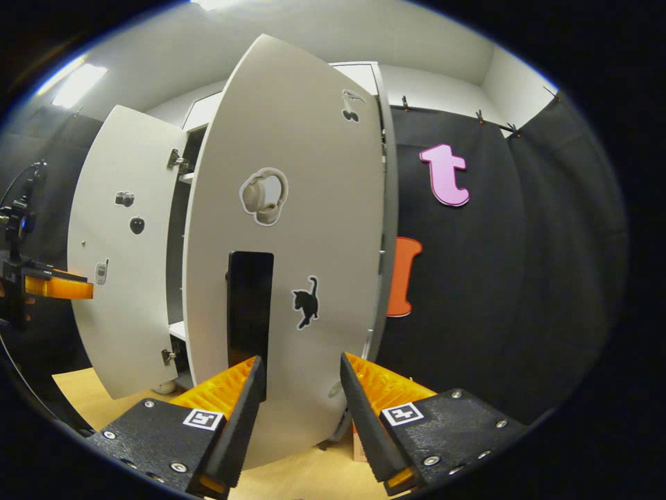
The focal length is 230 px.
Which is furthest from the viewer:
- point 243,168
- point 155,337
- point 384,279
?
point 155,337

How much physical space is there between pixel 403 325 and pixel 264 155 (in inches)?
24.02

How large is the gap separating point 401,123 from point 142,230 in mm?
871

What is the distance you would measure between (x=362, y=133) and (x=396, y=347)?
24.48 inches

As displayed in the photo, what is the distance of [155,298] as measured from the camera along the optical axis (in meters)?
0.407

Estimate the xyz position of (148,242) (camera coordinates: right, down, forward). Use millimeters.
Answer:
(-422, -25, 380)

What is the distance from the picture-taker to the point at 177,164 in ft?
1.396

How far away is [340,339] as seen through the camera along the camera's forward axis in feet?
0.818

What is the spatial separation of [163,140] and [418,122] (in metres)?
0.808

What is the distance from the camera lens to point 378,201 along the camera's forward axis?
27.8 cm

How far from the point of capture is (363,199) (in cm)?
25.6

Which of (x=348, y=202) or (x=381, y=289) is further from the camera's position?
(x=381, y=289)

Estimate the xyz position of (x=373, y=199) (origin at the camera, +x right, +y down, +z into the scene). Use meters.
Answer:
(0.052, -0.071, 0.270)

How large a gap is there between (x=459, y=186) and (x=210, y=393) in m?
0.761

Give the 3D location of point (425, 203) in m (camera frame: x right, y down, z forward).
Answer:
(0.281, -0.154, 0.610)

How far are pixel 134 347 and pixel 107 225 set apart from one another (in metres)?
0.347

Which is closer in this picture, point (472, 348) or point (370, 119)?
point (370, 119)

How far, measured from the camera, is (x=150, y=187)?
0.364 metres

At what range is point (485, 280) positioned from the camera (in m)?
0.551

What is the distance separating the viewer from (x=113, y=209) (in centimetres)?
27.8

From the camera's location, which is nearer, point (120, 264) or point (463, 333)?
point (120, 264)

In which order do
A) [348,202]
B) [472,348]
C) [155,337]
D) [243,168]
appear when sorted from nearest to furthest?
1. [243,168]
2. [348,202]
3. [155,337]
4. [472,348]

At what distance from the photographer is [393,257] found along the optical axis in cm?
28.8
